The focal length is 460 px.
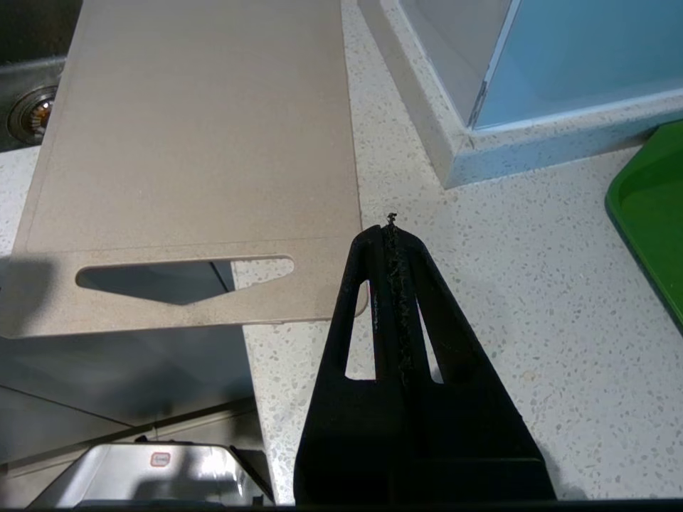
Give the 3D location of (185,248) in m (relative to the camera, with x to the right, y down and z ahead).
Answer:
(-0.114, -0.005, 0.335)

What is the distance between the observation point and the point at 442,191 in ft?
1.19

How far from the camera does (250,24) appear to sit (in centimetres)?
44.7

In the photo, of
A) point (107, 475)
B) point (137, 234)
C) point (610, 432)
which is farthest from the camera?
point (107, 475)

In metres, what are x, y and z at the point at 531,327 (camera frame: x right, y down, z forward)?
(0.128, 0.049, 0.312)

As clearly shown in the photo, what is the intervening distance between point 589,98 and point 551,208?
8.3cm

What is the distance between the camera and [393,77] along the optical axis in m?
0.41

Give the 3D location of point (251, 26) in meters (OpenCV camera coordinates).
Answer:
(-0.088, -0.222, 0.445)

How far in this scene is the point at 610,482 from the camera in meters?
0.27

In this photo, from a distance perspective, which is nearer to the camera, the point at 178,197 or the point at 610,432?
the point at 610,432

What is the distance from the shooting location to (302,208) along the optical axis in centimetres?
35.1

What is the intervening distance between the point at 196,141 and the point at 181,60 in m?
0.10

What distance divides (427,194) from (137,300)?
227 millimetres

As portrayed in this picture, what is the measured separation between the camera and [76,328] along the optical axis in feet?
1.00

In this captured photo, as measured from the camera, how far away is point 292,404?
11.37 inches

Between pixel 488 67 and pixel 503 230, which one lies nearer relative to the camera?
pixel 488 67

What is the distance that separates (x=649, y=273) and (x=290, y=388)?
0.871 ft

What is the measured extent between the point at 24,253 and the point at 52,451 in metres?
0.84

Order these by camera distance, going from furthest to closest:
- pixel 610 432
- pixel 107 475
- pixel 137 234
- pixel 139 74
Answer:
pixel 107 475
pixel 139 74
pixel 137 234
pixel 610 432

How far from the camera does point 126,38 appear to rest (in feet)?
1.44

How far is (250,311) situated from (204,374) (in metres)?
0.52

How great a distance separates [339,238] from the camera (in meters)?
0.34

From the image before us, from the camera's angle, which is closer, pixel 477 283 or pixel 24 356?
pixel 477 283
